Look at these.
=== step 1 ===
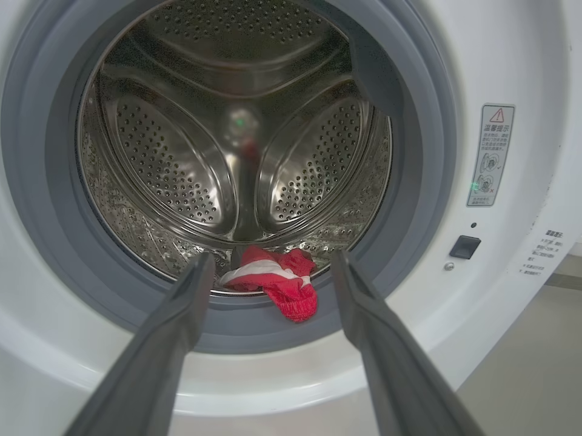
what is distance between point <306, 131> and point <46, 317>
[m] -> ~0.483 metres
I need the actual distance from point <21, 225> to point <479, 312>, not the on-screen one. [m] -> Around 0.413 metres, point to point.
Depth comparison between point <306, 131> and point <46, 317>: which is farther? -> That would be point <306, 131>.
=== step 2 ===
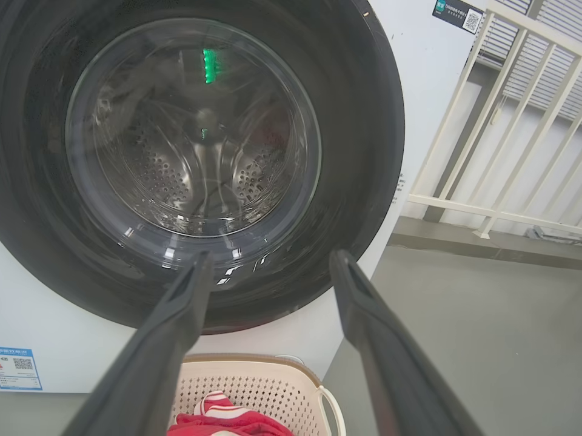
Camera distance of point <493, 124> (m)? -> 1.566 metres from the camera.
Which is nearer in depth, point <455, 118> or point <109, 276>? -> That's point <109, 276>.
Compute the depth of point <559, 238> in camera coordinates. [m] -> It's about 1.958 metres away.
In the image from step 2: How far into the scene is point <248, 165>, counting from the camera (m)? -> Close to 0.402 metres.
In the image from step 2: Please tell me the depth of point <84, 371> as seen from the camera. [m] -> Roughly 0.459 metres from the viewpoint.
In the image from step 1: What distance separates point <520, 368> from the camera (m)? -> 0.865 metres or so.
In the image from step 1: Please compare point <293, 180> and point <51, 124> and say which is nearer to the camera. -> Point <51, 124>, it seems.
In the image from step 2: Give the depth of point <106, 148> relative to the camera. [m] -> 0.358 metres.
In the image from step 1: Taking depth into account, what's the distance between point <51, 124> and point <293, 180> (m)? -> Looks like 0.458 metres.
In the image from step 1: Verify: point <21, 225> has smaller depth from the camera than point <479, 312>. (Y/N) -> Y
